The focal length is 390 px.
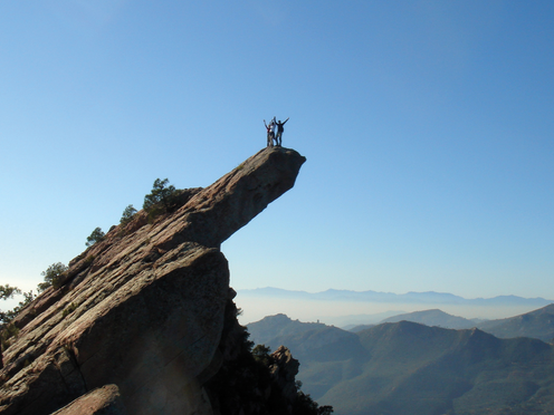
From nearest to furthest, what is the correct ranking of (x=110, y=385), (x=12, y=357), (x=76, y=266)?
1. (x=110, y=385)
2. (x=12, y=357)
3. (x=76, y=266)

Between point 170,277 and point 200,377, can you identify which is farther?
point 200,377

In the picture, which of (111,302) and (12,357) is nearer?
(111,302)

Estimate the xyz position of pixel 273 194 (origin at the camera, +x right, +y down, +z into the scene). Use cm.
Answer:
(-48, -130, 3947)

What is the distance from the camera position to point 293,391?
182 ft

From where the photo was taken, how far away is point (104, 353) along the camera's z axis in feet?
68.8

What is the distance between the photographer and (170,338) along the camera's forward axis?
22.1m

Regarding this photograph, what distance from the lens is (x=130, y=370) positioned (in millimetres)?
21229

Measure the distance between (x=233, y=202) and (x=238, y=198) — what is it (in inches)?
26.4

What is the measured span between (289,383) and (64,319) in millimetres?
36211

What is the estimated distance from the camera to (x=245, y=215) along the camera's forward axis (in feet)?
122

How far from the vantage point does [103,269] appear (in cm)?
3576

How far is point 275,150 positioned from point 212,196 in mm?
7858

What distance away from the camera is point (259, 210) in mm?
39000

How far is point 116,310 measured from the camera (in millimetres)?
21370

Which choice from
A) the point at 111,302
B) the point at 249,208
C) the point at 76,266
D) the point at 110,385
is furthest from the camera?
the point at 76,266

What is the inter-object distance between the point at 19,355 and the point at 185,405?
12959 millimetres

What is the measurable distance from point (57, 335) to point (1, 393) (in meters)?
4.25

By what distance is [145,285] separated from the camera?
2225cm

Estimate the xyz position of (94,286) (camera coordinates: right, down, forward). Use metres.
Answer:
(-15.07, 6.49, 31.31)

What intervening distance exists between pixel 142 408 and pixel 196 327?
498cm

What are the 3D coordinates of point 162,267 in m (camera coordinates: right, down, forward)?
(-7.32, 3.81, 24.36)

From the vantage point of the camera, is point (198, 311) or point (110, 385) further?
point (198, 311)
